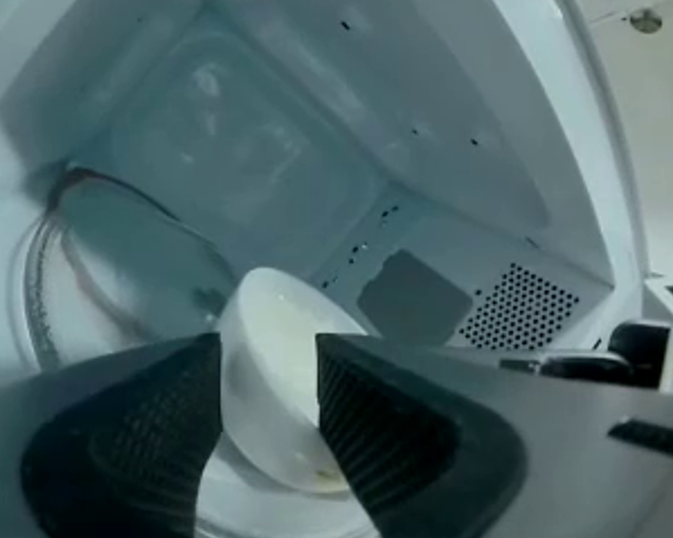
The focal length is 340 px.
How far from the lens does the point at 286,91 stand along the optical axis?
0.288 meters

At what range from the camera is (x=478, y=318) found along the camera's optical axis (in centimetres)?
25.2

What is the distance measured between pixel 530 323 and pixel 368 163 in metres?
0.219

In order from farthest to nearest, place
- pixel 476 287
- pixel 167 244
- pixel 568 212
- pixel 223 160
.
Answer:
1. pixel 223 160
2. pixel 476 287
3. pixel 167 244
4. pixel 568 212

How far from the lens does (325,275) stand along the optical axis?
39.0cm

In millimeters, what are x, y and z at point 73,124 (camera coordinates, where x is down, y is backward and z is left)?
(-90, -174, 180)

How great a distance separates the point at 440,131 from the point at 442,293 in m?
0.127

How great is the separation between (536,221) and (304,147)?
0.722ft

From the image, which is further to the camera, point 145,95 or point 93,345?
point 145,95

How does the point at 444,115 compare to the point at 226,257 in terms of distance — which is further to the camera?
the point at 226,257

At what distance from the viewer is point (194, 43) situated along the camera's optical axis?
23.5 centimetres

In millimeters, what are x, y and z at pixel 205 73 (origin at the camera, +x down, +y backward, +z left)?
(-173, -254, 115)

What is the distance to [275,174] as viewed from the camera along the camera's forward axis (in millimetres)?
328

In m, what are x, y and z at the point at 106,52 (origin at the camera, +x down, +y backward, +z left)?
(-0.131, -0.153, 0.145)

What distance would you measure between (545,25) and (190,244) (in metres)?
0.271

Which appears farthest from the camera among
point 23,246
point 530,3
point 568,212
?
point 568,212

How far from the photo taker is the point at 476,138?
204 millimetres

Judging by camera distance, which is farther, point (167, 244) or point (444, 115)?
point (167, 244)

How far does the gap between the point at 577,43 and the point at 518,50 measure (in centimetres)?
3.2

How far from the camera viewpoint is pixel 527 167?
14.9 centimetres

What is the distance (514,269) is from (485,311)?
0.120 ft

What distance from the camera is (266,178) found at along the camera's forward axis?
325 mm

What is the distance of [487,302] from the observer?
251mm
